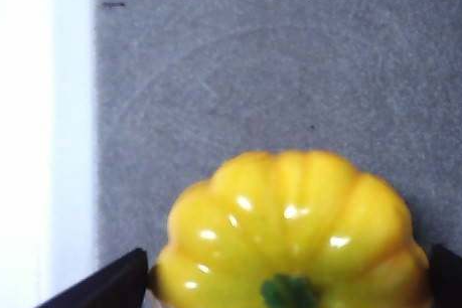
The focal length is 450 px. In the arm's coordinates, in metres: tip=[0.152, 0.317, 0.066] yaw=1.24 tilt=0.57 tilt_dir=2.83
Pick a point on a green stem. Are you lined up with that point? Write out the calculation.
Green stem: at (291, 302)
Going straight down, the gripper lands at: (292, 262)
Gap right in the image ≈ 0.000 m
Gap up in the image ≈ -0.007 m
Image right, in the arm's axes = (cos(yaw), sin(yaw)) = (cos(1.24), sin(1.24)) = (0.325, 0.946)
Image up, in the arm's axes = (-sin(yaw), cos(yaw)) = (-0.946, 0.325)
Move = gap right × image right + gap up × image up = 0.000 × (0.325, 0.946) + (-0.007) × (-0.946, 0.325) = (0.007, -0.002) m
Target = tip + move = (0.152, 0.317) + (0.007, -0.002) = (0.159, 0.315) m
Distance to move = √(0.007² + (-0.002)²) = 0.007 m
Lined up (within 0.02 m)? 0.007 < 0.02, so yes
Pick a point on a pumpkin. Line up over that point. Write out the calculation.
Pumpkin: at (291, 214)
Going straight down, the gripper lands at: (292, 262)
Gap right in the image ≈ -0.001 m
Gap up in the image ≈ 0.011 m
Image right, in the arm's axes = (cos(yaw), sin(yaw)) = (cos(1.24), sin(1.24)) = (0.325, 0.946)
Image up, in the arm's axes = (-sin(yaw), cos(yaw)) = (-0.946, 0.325)
Move = gap right × image right + gap up × image up = -0.001 × (0.325, 0.946) + 0.011 × (-0.946, 0.325) = (-0.011, 0.003) m
Target = tip + move = (0.152, 0.317) + (-0.011, 0.003) = (0.141, 0.320) m
Distance to move = √((-0.011)² + 0.003²) = 0.011 m
Already lined up (within 0.02 m)? 0.011 < 0.02, so yes
